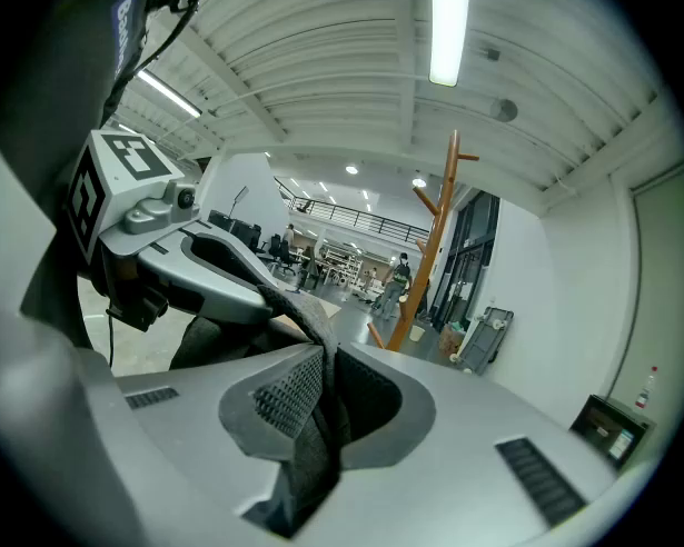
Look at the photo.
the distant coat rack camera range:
0.39m
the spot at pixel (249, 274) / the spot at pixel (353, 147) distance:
2.48m
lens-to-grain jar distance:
not visible
